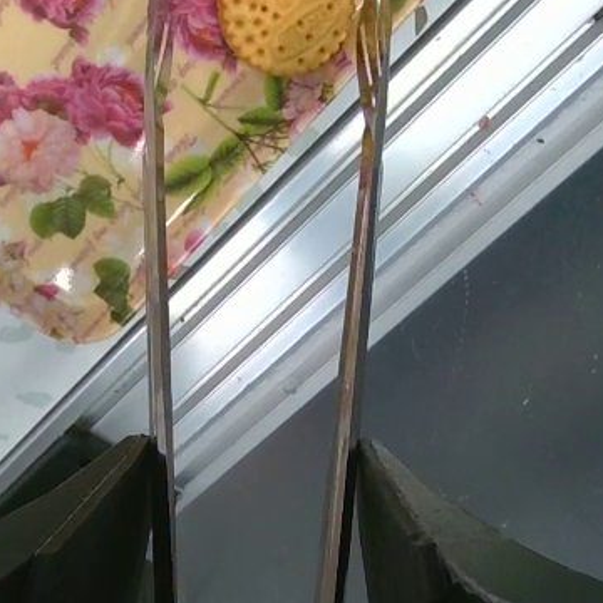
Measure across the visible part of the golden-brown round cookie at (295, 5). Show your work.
Real size ~ 4.7 cm
Edge pixels: (220, 5), (354, 5)
Size in the image = 354 - 220 = 134 px
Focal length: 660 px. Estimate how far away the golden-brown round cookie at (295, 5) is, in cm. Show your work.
Depth = focal length * real size / size in the image = 660 * 4.7 / 134 = 23.1 cm
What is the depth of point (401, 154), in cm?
27.1
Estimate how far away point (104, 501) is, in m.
0.10
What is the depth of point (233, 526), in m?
0.37
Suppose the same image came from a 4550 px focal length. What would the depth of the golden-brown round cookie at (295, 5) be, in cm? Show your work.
Depth = focal length * real size / size in the image = 4550 * 4.7 / 134 = 159.6 cm
